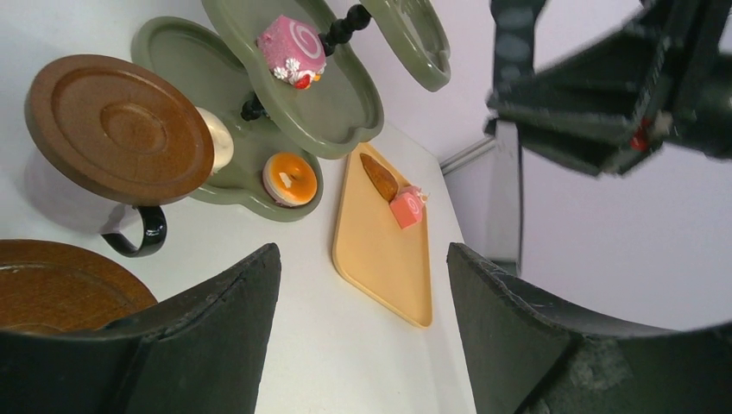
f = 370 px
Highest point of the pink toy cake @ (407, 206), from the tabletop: 3.5 cm
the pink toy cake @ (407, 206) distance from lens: 66.3 cm
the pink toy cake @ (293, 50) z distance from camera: 32.1 cm
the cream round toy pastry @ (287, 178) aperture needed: 7.0 cm
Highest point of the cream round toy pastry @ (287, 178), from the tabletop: 3.7 cm
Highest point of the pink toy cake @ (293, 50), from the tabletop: 16.7 cm
